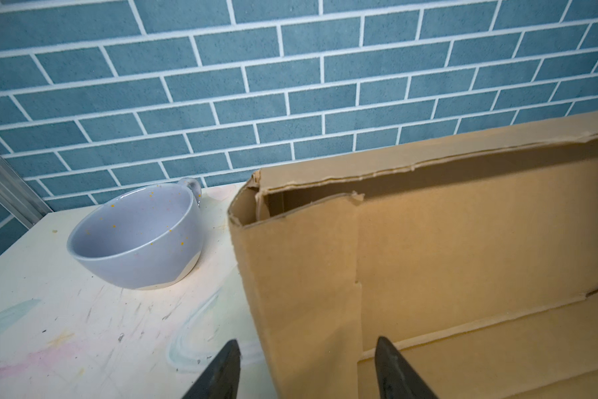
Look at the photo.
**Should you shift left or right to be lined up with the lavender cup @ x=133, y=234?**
Left.

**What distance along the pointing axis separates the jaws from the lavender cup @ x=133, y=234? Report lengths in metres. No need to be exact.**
0.19 metres.

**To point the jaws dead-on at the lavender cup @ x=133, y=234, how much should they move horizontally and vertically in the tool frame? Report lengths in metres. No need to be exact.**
0.23 metres left, 0.07 metres down.

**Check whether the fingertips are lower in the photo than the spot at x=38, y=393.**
No.

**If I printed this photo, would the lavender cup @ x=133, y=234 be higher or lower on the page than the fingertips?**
Higher.

